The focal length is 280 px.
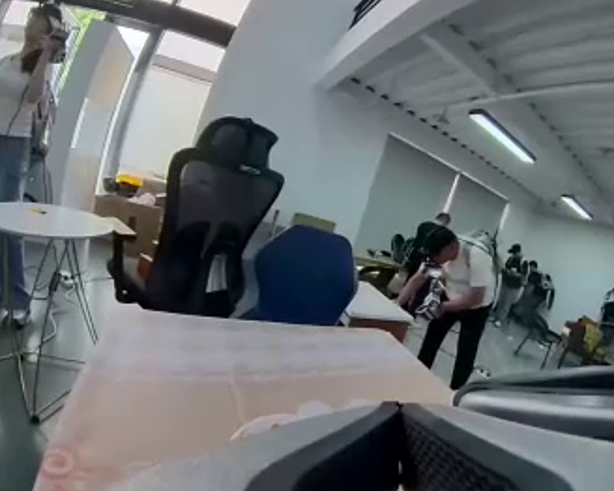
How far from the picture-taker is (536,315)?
3.910m

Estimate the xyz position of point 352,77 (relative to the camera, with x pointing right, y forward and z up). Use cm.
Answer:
(51.2, 361.4, 231.8)

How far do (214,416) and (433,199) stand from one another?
4.858 metres

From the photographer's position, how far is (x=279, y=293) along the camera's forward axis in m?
1.216

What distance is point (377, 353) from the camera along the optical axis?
1.952 ft

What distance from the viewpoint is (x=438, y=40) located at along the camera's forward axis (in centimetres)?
179.1

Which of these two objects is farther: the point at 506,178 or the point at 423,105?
the point at 506,178

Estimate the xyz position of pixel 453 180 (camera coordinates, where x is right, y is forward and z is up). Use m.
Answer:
(2.542, 4.503, 1.214)

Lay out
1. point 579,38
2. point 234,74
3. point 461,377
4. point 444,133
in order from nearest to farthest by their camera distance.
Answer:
point 579,38, point 461,377, point 234,74, point 444,133

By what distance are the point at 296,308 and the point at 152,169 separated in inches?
132.95

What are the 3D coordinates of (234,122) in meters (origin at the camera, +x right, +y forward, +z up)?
(-0.267, 1.003, 0.428)

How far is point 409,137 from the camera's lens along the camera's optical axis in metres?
4.086

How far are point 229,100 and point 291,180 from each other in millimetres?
1262

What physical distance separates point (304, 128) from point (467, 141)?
265.3 centimetres

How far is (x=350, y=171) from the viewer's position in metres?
4.014

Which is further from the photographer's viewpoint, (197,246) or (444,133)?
(444,133)

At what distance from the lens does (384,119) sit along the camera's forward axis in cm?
392.1

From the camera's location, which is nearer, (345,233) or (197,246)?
(197,246)

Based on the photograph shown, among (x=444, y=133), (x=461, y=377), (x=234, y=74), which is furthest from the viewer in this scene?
(x=444, y=133)

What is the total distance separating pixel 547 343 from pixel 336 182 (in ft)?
14.903

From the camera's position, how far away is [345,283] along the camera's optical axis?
114.7 centimetres

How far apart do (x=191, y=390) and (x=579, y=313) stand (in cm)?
601.2

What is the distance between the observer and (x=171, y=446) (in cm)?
28.1
